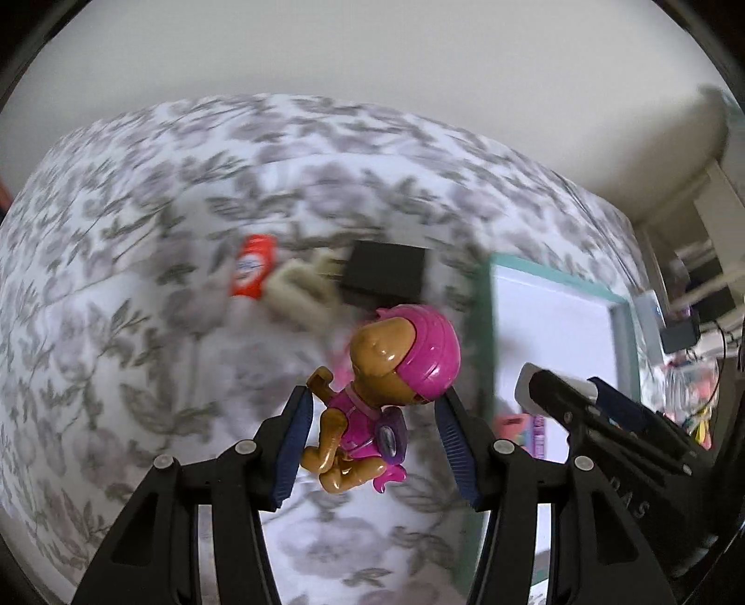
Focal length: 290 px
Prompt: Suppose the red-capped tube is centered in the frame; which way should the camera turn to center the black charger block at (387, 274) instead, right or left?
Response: right

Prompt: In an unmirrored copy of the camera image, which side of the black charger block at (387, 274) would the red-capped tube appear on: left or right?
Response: left

